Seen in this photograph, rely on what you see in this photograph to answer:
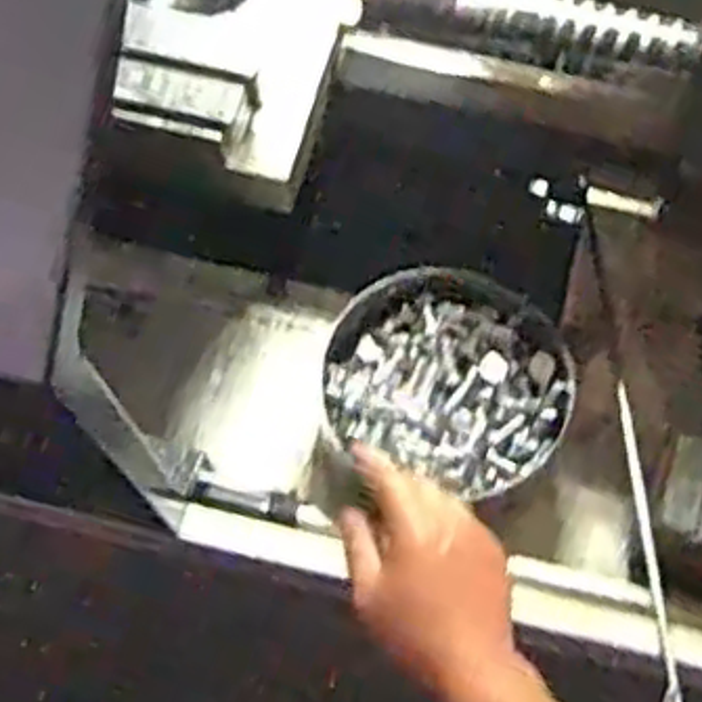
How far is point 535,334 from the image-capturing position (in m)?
0.971

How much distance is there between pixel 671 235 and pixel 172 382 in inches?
17.88

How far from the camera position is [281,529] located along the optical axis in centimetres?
91.7

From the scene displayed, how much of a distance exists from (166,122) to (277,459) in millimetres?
333

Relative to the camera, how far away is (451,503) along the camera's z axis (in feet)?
2.417

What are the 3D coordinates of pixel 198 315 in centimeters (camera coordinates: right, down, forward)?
(-13.2, -3.2, 104.1)

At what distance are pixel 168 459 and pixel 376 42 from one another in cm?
38.7

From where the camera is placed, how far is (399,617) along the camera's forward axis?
27.09 inches

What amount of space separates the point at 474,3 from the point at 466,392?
336 mm

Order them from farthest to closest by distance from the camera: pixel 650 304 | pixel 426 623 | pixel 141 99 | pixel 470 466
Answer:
pixel 650 304, pixel 470 466, pixel 141 99, pixel 426 623

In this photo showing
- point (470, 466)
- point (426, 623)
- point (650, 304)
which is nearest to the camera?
point (426, 623)

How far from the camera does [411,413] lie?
0.959 meters

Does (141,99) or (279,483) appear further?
(279,483)

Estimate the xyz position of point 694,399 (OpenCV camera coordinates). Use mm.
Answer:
(294, 42, 1004)

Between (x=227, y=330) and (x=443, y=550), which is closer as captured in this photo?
(x=443, y=550)

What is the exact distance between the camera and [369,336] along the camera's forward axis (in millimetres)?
980

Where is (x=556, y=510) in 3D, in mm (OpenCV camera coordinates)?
(171, 132, 992)

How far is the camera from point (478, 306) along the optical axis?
98.0 cm

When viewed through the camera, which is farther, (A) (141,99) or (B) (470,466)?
(B) (470,466)

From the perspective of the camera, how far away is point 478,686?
0.649 metres

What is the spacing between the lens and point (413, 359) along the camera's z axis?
97.4 cm

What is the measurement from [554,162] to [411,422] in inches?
11.51

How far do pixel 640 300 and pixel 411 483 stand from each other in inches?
15.38
